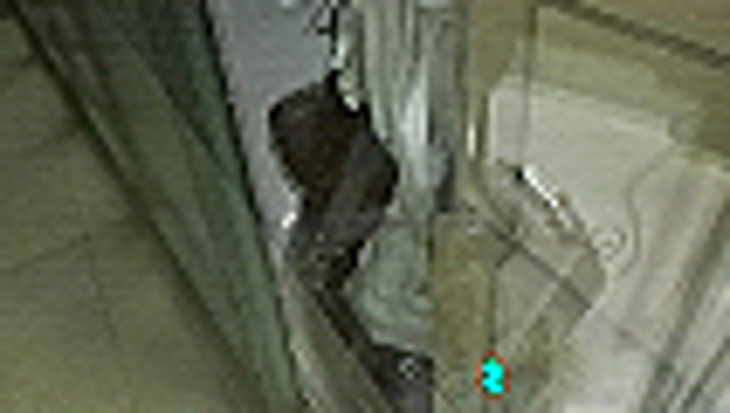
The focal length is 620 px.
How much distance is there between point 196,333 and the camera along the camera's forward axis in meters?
1.582

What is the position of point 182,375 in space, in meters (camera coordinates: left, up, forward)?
(0.442, -0.409, 1.498)

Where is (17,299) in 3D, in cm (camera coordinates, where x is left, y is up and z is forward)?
(98.5, -26.4, 173.1)

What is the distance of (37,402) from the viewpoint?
148.3 cm

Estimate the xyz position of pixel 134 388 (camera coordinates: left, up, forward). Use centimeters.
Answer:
(55.5, -44.0, 148.4)

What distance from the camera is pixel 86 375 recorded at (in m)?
1.524

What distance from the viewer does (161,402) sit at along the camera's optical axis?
1.449 meters

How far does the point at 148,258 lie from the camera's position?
1.790 meters

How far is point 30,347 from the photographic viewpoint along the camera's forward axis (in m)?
1.607

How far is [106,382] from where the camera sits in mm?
1503

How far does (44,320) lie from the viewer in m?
1.669

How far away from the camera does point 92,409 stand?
1448 millimetres
